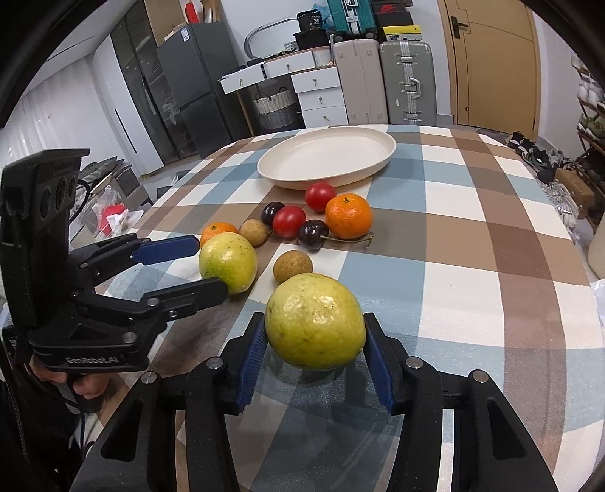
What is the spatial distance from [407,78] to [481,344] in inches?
63.34

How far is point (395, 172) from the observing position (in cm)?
26.5

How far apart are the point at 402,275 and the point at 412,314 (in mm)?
34

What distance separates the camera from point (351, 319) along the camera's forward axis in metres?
0.096

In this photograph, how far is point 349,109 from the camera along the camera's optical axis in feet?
4.549

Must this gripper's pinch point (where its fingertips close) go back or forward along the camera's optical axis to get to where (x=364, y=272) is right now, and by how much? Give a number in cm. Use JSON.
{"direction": "forward", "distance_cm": 4.6}

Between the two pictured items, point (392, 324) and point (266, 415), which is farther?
point (392, 324)

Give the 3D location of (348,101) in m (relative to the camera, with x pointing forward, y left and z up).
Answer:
(1.333, -0.246, 1.131)

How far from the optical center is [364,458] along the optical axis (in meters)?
0.090

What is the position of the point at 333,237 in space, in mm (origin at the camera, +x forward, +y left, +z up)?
(206, -17, 22)

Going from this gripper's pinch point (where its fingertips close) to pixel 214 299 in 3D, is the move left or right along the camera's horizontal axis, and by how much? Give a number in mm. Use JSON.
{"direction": "left", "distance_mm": 64}

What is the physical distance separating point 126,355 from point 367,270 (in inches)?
6.58

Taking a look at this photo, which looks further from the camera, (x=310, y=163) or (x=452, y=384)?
(x=310, y=163)

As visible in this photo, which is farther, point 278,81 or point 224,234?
point 278,81

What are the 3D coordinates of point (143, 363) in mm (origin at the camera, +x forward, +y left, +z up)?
(79, 79, -47)

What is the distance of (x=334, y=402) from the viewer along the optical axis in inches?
4.60

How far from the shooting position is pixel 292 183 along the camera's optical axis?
10.09 inches

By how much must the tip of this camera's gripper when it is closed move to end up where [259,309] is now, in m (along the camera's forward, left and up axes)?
(0.044, 0.043, 0.000)

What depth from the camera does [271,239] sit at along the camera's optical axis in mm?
226

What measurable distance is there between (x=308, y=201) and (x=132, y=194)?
1.862 meters

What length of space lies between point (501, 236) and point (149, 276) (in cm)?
39.0

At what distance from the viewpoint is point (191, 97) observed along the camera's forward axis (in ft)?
4.958

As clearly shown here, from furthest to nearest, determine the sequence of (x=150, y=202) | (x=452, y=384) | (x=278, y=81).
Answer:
1. (x=278, y=81)
2. (x=150, y=202)
3. (x=452, y=384)

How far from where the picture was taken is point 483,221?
18.1 cm

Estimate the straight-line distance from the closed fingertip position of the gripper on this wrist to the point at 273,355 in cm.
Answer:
4.1

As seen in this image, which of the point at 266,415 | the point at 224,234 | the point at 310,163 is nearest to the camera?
the point at 266,415

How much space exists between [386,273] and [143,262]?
0.197 meters
